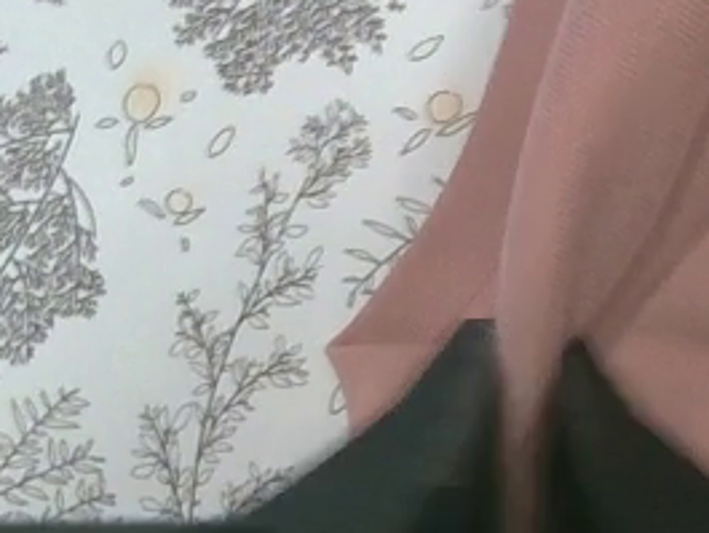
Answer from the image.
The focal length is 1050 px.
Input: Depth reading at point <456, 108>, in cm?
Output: Approx. 22.6cm
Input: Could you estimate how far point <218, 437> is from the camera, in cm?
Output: Approx. 23.7cm
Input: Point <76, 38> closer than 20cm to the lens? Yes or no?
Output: No
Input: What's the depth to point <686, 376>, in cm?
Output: Approx. 18.1cm
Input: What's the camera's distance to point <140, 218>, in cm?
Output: Approx. 24.8cm
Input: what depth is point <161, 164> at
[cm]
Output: Approx. 24.8cm
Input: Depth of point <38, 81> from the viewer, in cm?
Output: Approx. 26.1cm
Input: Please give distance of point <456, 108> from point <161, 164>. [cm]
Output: Approx. 6.9cm
